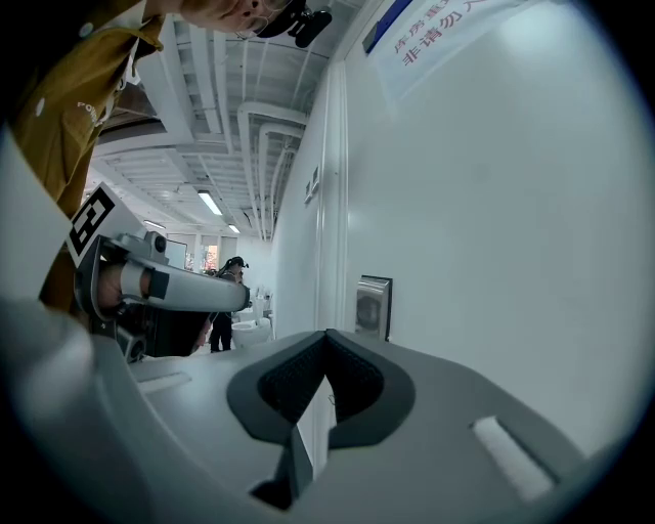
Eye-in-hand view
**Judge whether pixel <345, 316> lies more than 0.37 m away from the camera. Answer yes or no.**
no

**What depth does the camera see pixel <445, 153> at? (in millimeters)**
119 mm

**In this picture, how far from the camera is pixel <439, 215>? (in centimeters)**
13.0 cm

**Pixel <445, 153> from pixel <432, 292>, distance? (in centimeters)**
14.4 cm

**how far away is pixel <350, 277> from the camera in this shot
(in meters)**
0.274 m

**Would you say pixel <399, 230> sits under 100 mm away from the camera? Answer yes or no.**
no

